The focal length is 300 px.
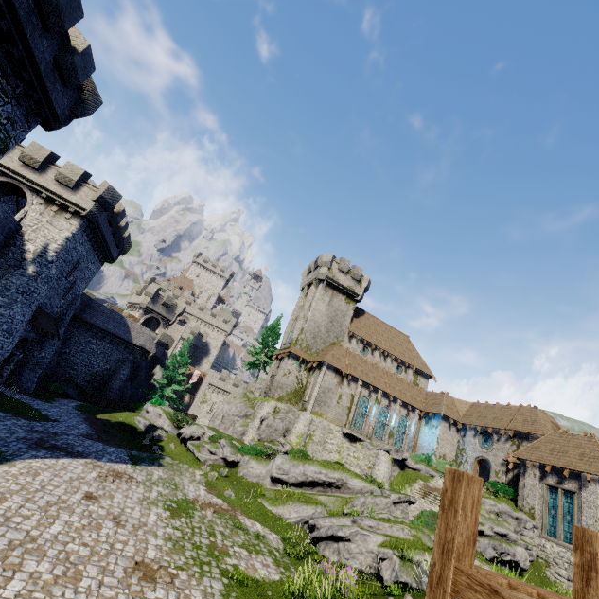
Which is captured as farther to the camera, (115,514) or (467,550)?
(115,514)

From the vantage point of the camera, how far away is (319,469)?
67.1ft

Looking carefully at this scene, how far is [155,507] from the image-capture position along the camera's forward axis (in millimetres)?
12621

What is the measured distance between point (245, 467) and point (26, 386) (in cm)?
2104

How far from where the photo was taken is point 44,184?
75.2 ft

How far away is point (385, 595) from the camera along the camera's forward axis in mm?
11268

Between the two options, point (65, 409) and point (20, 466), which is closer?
point (20, 466)

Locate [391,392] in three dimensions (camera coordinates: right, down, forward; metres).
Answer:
(11.13, 11.28, 36.64)

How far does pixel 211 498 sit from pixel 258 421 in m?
15.0

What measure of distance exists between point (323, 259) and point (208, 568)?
34.7 metres

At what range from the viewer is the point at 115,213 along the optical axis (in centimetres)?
2659

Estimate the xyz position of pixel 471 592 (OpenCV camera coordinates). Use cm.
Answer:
(191, 326, 335)

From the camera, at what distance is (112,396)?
3731cm

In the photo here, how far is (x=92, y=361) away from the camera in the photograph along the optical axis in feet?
121

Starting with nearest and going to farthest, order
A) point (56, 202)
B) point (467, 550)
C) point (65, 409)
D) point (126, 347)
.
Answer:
point (467, 550) < point (56, 202) < point (65, 409) < point (126, 347)

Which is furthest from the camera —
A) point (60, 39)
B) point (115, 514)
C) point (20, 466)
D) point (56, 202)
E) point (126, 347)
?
point (126, 347)

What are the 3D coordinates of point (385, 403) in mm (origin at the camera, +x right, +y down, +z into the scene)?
(10337, 12524, 36253)

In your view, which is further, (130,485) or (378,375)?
(378,375)

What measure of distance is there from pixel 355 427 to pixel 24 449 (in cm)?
2872

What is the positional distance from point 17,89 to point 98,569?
17980mm

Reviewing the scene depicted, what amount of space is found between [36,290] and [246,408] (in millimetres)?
23436

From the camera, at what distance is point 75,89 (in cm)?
1520

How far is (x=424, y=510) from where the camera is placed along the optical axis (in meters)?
22.1
